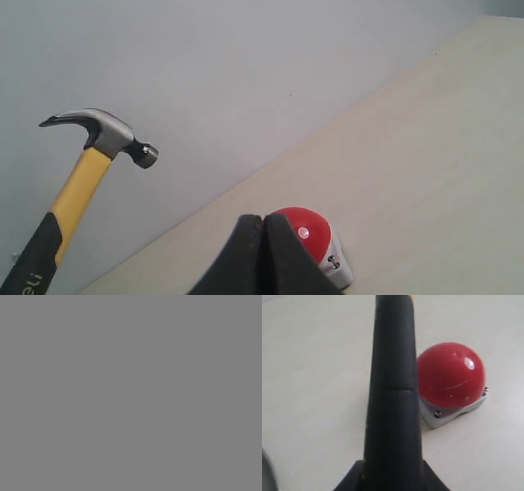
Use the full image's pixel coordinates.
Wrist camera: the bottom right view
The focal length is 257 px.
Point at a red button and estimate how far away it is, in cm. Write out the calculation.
Location: (450, 373)
Opposite edges: (444, 343), (457, 416)
Size in the image = sqrt((457 - 444)**2 + (416 - 343)**2) = 74 px
Real size ~ 9.2 cm
Distance from the camera = focal length * real size / size in the image = 257 * 9.2 / 74 = 32.0 cm
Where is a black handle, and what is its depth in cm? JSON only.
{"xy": [393, 399], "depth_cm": 9.4}
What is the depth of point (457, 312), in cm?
45.0
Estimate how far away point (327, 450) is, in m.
0.305
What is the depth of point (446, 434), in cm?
32.6
